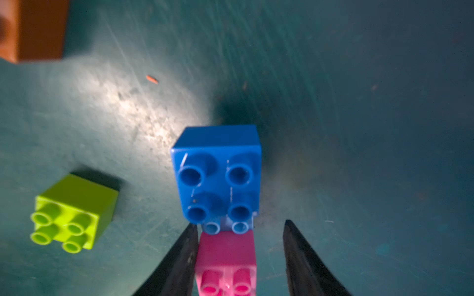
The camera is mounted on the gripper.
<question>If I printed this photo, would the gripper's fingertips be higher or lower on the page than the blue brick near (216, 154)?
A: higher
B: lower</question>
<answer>B: lower</answer>
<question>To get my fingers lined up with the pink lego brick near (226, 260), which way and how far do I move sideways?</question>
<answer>left: 0.4 inches</answer>
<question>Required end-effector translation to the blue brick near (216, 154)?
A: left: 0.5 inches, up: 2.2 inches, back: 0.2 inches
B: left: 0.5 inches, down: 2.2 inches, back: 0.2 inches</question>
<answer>A: left: 0.5 inches, up: 2.2 inches, back: 0.2 inches</answer>
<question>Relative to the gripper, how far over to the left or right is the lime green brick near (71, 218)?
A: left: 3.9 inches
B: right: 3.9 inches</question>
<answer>A: left: 3.9 inches</answer>
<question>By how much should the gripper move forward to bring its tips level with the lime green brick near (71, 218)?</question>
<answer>0.2 inches</answer>
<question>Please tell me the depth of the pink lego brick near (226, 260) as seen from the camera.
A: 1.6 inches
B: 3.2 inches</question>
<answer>B: 3.2 inches</answer>
